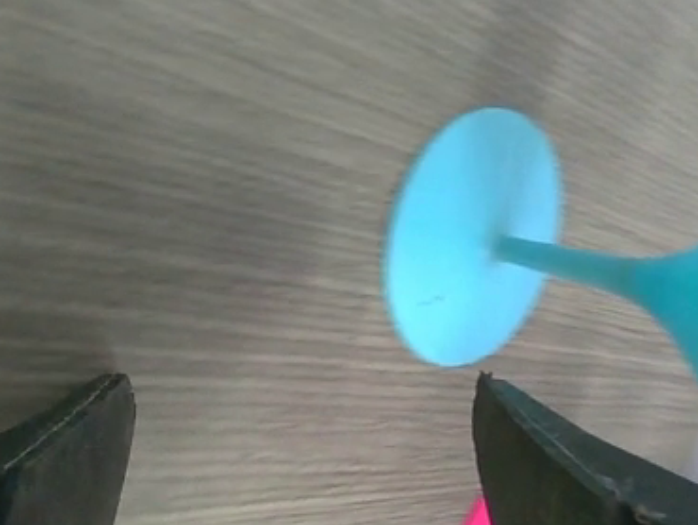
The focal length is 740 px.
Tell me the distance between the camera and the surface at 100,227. 5.4 inches
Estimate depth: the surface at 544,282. 9.5 inches
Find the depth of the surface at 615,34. 9.3 inches
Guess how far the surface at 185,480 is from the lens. 6.4 inches
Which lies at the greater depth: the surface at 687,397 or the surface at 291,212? The surface at 687,397
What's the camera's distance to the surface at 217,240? 6.1 inches
